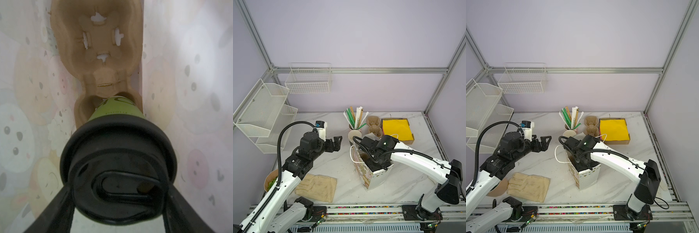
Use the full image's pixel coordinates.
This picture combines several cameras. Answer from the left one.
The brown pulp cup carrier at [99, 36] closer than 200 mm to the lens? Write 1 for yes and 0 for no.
1
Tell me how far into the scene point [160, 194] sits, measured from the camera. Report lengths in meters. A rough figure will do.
0.08 m
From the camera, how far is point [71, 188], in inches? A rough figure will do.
3 in
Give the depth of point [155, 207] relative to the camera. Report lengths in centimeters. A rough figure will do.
8 cm
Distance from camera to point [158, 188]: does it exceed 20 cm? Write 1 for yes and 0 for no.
0
